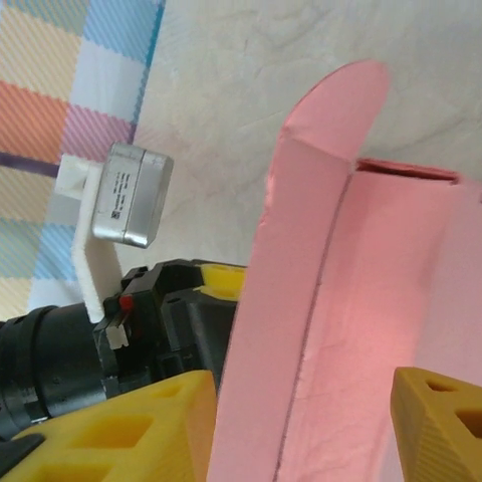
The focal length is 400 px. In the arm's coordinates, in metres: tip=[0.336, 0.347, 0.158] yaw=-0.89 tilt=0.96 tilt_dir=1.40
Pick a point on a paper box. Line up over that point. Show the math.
Paper box: at (381, 331)
Going straight down, the gripper lands at: (458, 362)
Error right in the image ≈ -0.006 m
Error up in the image ≈ 0.013 m
Image right, in the arm's axes = (cos(yaw), sin(yaw)) = (cos(-0.89), sin(-0.89)) = (0.629, -0.777)
Image up, in the arm's axes = (-sin(yaw), cos(yaw)) = (0.777, 0.629)
Move = error right × image right + error up × image up = -0.006 × (0.629, -0.777) + 0.013 × (0.777, 0.629) = (0.006, 0.013) m
Goal = tip + move = (0.336, 0.347) + (0.006, 0.013) = (0.342, 0.360) m
Length of the move = √(0.006² + 0.013²) = 0.014 m
Already lined up (within 0.02 m)? 0.014 < 0.02, so yes
